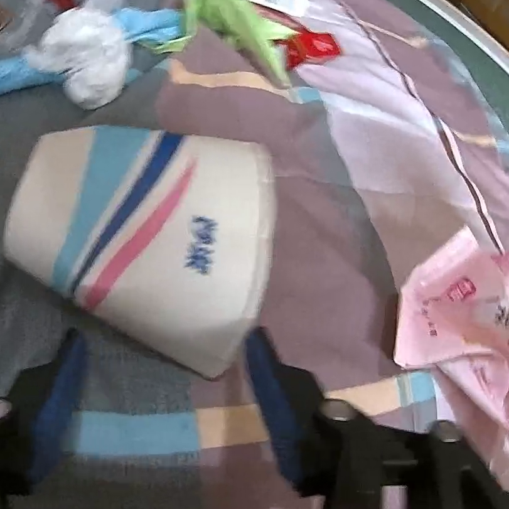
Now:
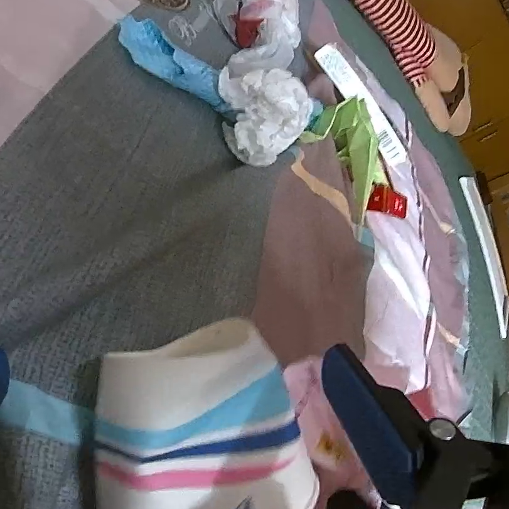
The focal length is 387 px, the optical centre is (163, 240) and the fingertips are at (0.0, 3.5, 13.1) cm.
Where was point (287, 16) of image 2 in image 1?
out of view
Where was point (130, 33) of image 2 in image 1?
out of view
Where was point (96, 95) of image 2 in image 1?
out of view
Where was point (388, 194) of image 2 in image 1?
[301, 40]
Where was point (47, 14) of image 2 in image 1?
out of view
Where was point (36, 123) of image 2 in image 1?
out of view
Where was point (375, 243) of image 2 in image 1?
[322, 94]
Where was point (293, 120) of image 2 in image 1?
[104, 42]
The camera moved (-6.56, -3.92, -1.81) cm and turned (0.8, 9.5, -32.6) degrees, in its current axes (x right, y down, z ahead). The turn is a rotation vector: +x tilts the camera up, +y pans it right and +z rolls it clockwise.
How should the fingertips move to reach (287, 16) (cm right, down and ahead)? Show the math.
Match in image 1: out of view, so can't triangulate
Estimated depth ≈ 24.5 cm
Right of the camera ≈ 9.3 cm
Down from the camera ≈ -16.9 cm
Offset = (right, down, depth) − fingertips = (9.3, -16.9, 24.5) − (0.0, 3.5, 13.1) = (9.3, -20.4, 11.4) cm
Between the fingers? no
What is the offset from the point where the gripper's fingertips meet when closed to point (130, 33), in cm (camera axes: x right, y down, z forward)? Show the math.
Match in image 1: out of view, so can't triangulate
Estimated depth ≈ 18.5 cm
Right of the camera ≈ -1.8 cm
Down from the camera ≈ -11.1 cm
Offset = (right, down, depth) − fingertips = (-1.8, -11.1, 18.5) − (0.0, 3.5, 13.1) = (-1.8, -14.6, 5.4) cm
Between the fingers? no
